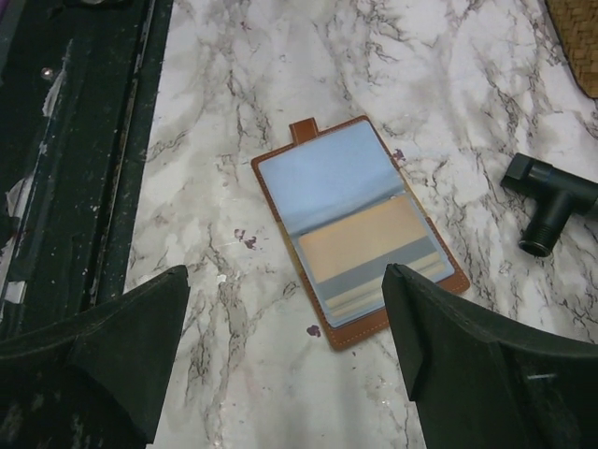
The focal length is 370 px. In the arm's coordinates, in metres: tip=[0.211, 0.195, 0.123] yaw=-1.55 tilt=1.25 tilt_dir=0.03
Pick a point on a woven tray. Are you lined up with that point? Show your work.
Woven tray: pixel (574, 16)
Where the gripper would land, going straight down: (299, 316)
Gap right in the image ~ 0.232 m
Gap up in the image ~ 0.235 m
Image right, in the arm's axes = (cos(yaw), sin(yaw)) = (cos(-1.55), sin(-1.55)) = (0.021, -1.000)
Image up, in the arm's axes = (-sin(yaw), cos(yaw)) = (1.000, 0.021)
Move = gap right * image right + gap up * image up = 0.232 * (0.021, -1.000) + 0.235 * (1.000, 0.021) = (0.240, -0.227) m
Target = tip + move = (0.211, 0.195) + (0.240, -0.227) = (0.451, -0.032) m
Length of the move = sqrt(0.240**2 + (-0.227)**2) = 0.330 m
Lined up (within 0.02 m)? 0.330 >= 0.02, so no
